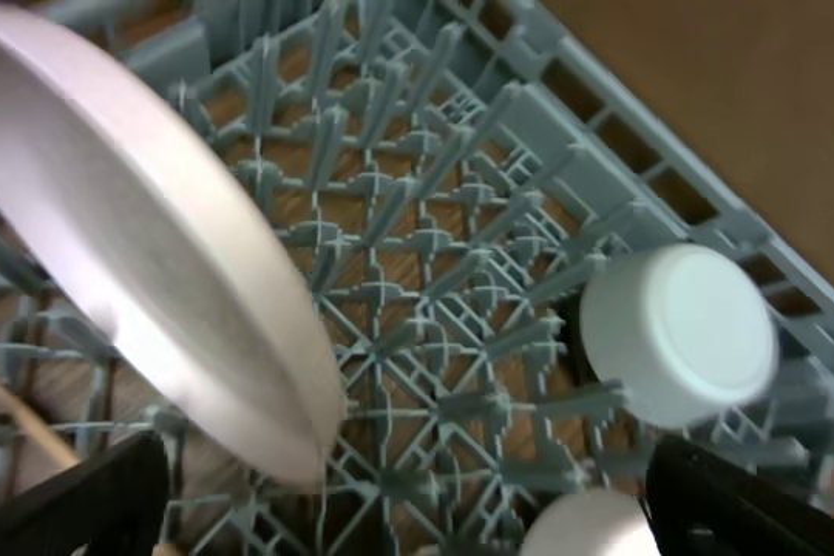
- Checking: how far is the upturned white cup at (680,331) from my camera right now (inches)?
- 11.0 in.
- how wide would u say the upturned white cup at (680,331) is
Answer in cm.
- 11.2 cm.
